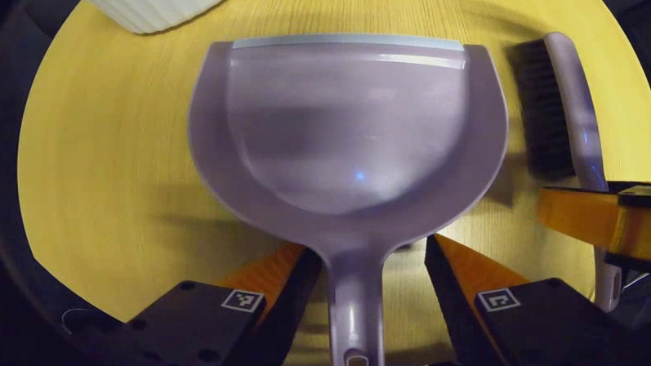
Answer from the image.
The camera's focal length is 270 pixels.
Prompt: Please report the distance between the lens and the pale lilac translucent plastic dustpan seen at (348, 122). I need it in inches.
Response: 6.3 in

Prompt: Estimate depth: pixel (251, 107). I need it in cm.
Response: 16.1 cm

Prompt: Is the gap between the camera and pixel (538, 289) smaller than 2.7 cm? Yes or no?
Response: no

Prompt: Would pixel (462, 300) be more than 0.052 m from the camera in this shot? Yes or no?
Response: yes

